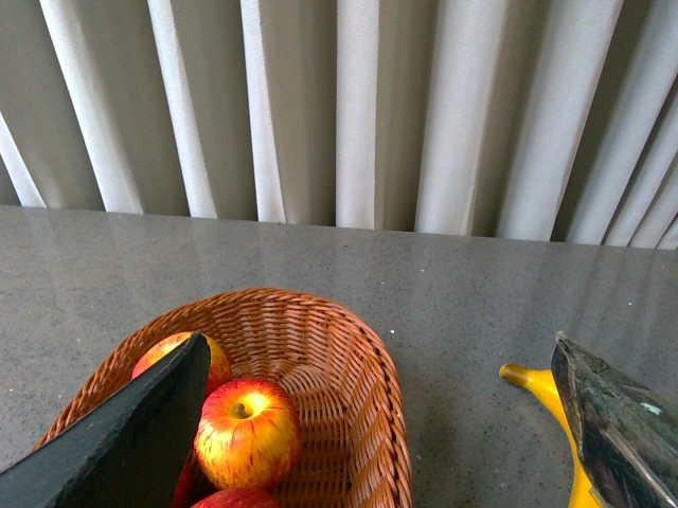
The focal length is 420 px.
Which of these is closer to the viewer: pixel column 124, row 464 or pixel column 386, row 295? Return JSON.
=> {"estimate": "pixel column 124, row 464"}
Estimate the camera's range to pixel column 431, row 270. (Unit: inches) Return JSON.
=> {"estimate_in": 23.0}
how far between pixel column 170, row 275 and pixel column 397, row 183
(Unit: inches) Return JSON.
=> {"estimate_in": 14.1}
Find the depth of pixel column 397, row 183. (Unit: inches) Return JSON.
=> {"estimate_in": 25.7}
